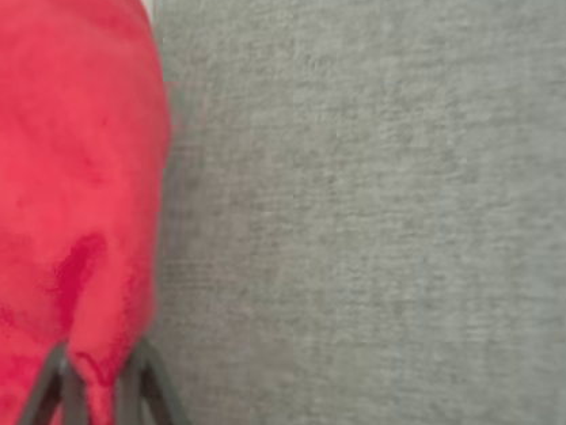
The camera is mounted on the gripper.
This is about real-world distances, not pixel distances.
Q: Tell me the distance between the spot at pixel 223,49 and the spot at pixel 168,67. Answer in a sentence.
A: A straight line from the spot at pixel 223,49 to the spot at pixel 168,67 would be 13 mm long.
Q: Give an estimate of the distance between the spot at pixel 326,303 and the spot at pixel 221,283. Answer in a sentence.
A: The spot at pixel 326,303 and the spot at pixel 221,283 sit about 21 mm from each other.
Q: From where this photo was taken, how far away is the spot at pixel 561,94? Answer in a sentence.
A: The spot at pixel 561,94 sits 142 mm from the camera.
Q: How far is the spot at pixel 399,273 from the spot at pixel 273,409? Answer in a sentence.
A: distance from the spot at pixel 399,273 to the spot at pixel 273,409 is roughly 33 mm
